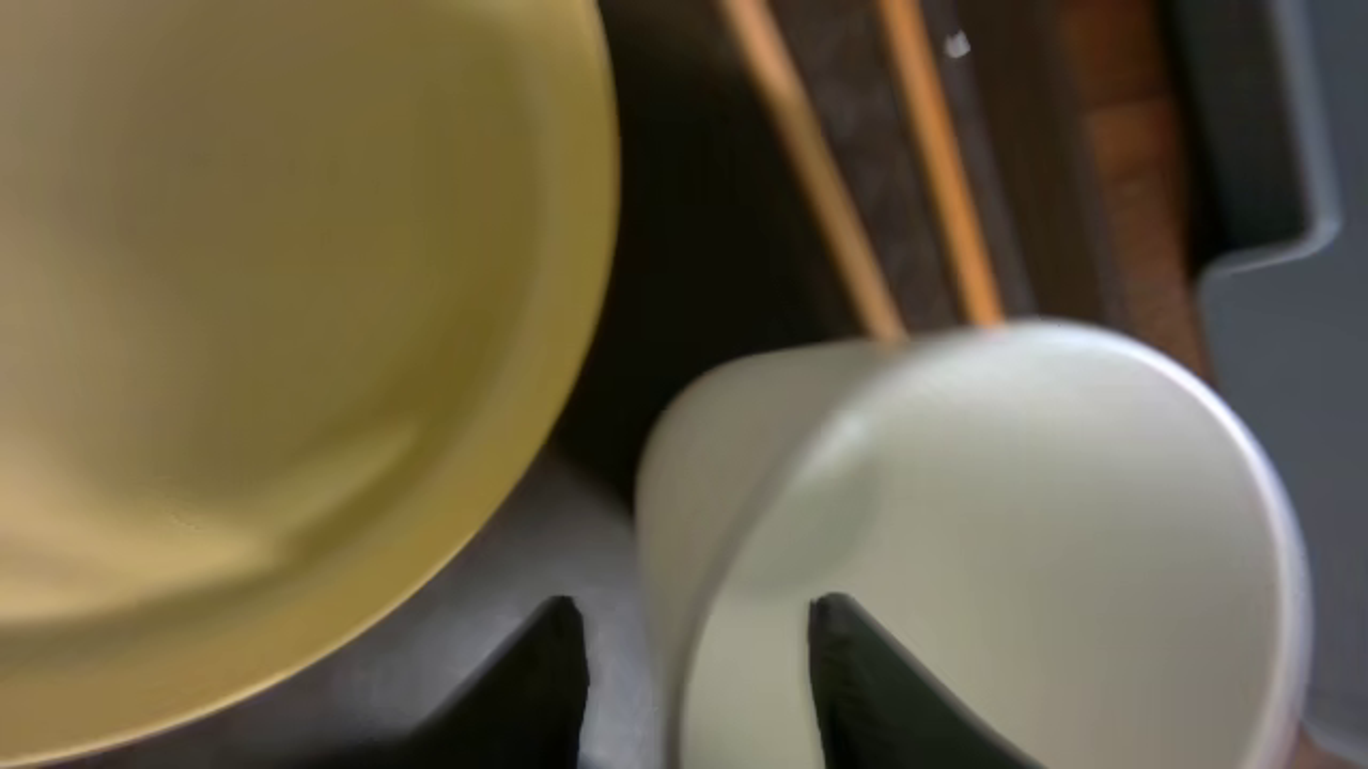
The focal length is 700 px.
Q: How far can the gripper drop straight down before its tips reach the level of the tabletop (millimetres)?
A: About 53 millimeters
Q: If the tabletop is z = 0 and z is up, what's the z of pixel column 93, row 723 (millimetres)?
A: About 15 millimeters
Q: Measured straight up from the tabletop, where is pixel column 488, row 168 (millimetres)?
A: About 0 millimeters
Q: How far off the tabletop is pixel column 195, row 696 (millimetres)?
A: About 16 millimeters
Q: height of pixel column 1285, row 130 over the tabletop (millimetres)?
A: About 28 millimeters
